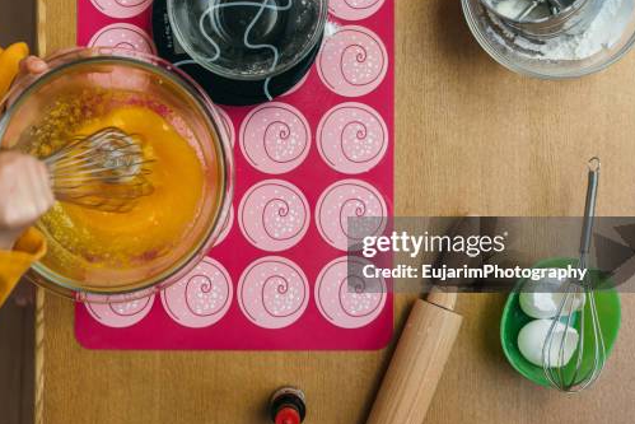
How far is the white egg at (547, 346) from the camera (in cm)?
61.9
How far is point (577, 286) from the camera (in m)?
0.624
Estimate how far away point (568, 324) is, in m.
0.628
